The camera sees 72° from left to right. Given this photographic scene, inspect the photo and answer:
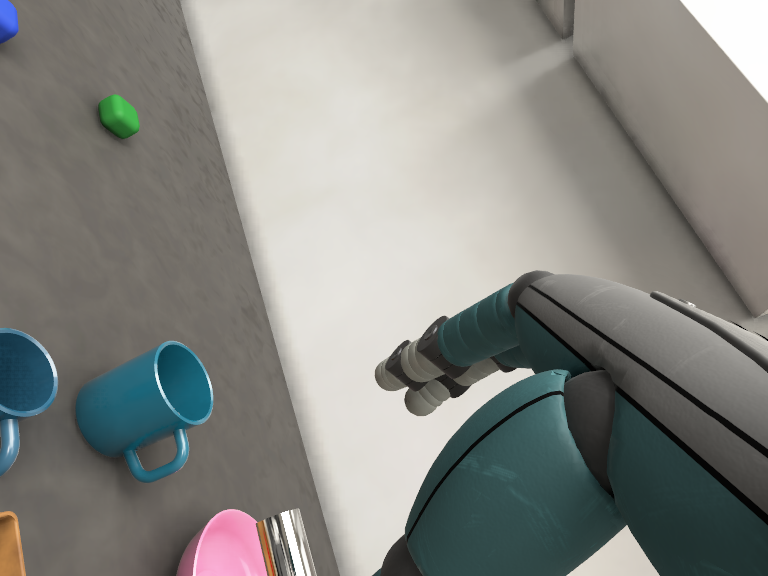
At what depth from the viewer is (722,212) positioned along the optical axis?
0.77 metres

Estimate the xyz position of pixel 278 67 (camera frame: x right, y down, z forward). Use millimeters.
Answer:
(-255, -533, 1279)

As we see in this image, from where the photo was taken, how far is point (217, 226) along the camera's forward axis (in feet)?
3.31

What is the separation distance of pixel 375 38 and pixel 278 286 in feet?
2.02

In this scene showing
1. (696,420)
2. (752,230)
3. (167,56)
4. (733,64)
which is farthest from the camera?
(167,56)

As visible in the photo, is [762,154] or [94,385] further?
[762,154]

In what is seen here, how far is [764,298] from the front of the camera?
765mm

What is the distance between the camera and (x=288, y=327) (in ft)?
3.46

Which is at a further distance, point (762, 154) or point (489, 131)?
point (489, 131)

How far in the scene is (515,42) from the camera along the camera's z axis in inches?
43.40

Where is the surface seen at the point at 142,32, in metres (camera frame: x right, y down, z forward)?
(-0.493, -0.521, 1.080)

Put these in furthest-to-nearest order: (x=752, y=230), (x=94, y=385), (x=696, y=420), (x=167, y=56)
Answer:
(x=167, y=56), (x=752, y=230), (x=94, y=385), (x=696, y=420)

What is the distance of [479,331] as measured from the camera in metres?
0.13

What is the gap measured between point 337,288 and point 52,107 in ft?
1.80

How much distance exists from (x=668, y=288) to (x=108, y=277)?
32.75 inches

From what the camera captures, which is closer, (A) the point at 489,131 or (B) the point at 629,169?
(B) the point at 629,169

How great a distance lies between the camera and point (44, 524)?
1.393 feet

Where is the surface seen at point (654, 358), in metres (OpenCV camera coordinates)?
(0.036, 0.009, 0.070)

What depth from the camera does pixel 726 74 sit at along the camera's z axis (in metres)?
0.62

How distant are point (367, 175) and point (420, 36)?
1.157ft

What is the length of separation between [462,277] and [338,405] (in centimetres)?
32.9

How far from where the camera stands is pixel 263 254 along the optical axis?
112.5 centimetres

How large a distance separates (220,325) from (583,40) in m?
0.82
